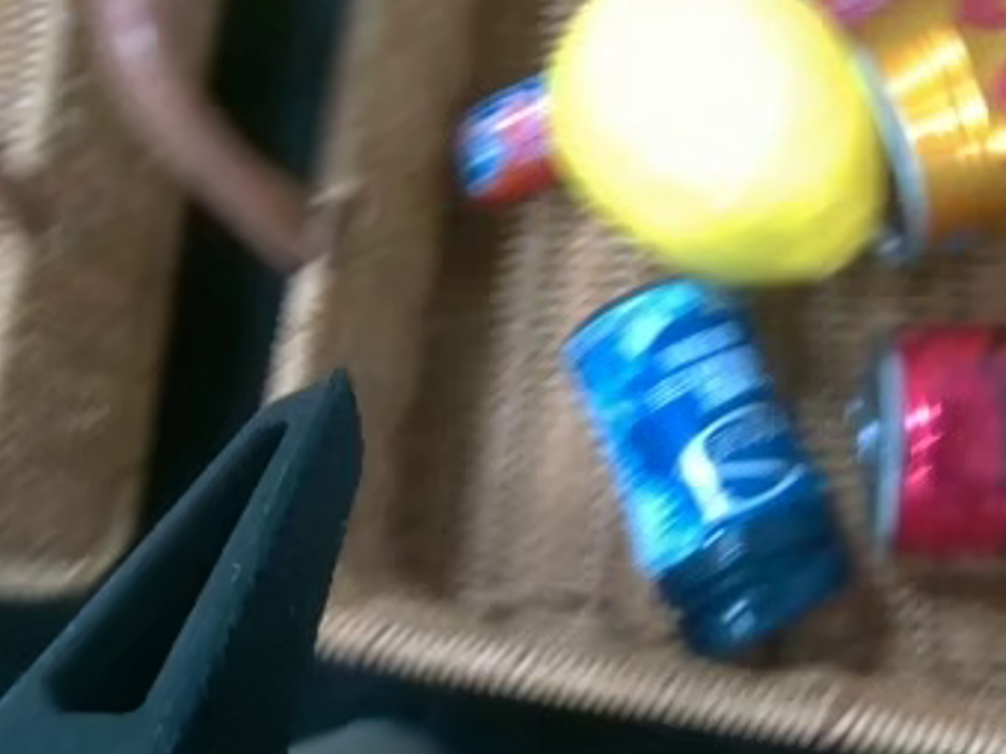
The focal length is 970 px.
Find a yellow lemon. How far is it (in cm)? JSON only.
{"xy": [713, 126], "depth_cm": 20.5}
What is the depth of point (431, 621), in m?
0.23
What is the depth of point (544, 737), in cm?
26.9
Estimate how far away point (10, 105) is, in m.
0.31
